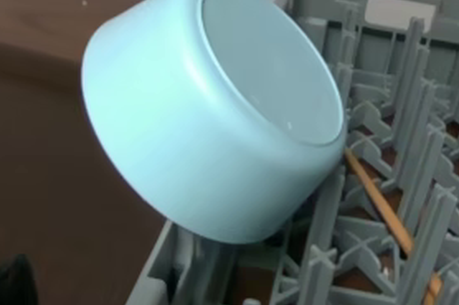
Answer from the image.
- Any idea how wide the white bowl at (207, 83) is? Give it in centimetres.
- The white bowl at (207, 83): about 10.1 centimetres.
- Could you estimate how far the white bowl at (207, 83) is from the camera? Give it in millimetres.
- Its depth is about 182 millimetres.
